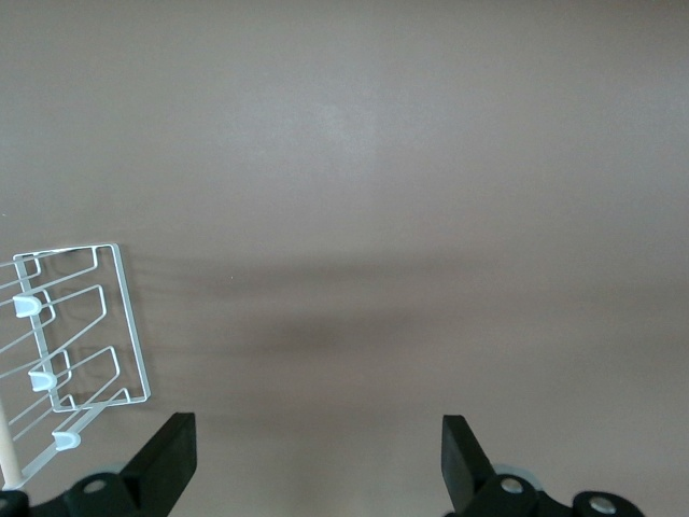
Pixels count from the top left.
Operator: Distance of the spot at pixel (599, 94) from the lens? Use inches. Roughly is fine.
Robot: About 21 inches from the camera.
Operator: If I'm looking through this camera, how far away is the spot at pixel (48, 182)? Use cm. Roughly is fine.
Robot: Maybe 54 centimeters.
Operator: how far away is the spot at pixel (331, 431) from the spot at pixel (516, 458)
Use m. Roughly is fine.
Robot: Close to 0.29 meters.
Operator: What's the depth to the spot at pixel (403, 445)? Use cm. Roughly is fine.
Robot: The depth is 63 centimeters.
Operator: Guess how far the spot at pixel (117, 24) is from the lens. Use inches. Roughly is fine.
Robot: The spot at pixel (117, 24) sits about 20 inches away.
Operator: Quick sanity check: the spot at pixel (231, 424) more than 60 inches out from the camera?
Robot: no
